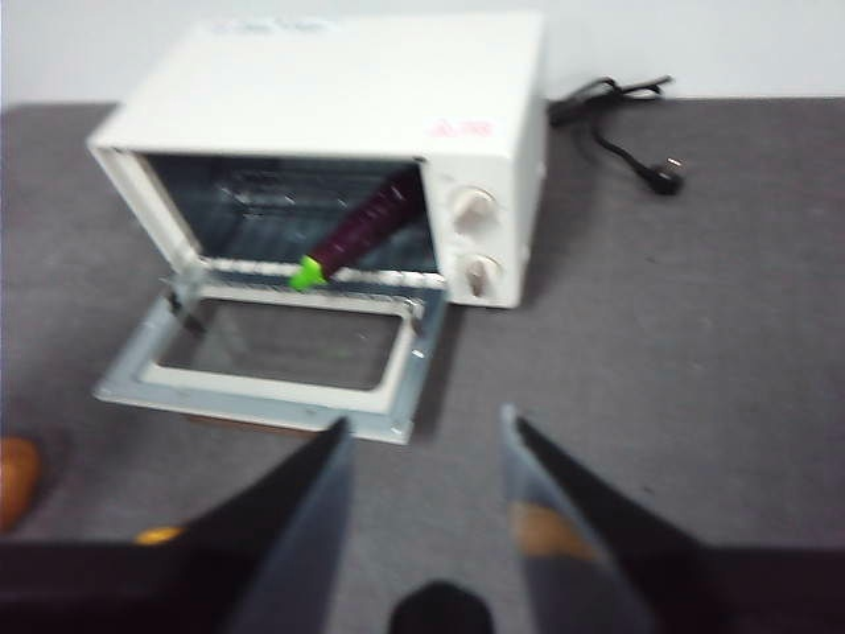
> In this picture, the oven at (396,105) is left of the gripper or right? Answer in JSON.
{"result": "left"}
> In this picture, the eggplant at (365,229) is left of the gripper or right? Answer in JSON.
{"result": "left"}
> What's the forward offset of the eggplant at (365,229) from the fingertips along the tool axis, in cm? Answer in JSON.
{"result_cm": 40.3}
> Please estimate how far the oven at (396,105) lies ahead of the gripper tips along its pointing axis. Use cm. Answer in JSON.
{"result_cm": 38.3}
